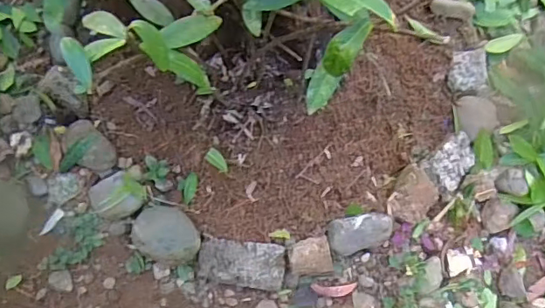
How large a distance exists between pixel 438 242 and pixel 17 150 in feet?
2.745

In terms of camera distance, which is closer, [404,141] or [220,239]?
[220,239]

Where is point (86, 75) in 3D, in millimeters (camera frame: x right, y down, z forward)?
(-188, -79, 511)

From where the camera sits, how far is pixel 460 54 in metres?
1.128

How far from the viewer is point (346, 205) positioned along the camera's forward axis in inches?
39.43

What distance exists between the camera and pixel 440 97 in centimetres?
110.8

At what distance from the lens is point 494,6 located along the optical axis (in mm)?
1184

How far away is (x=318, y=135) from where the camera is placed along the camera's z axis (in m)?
1.038

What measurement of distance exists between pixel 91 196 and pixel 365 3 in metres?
0.692

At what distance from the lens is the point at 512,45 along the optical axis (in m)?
1.153

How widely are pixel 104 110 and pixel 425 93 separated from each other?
67.7 cm

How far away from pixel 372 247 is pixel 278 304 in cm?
21.0

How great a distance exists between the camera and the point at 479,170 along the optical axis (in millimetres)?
1052

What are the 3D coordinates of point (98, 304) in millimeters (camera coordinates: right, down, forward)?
(-323, 278, 940)

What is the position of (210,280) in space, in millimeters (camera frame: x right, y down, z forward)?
(-113, 231, 928)

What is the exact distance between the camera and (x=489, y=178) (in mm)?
1038

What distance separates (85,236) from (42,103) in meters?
0.268

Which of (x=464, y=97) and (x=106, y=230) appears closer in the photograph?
(x=106, y=230)

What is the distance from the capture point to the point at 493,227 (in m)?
1.036

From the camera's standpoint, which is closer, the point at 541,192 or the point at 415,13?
the point at 541,192

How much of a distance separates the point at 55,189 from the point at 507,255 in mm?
892
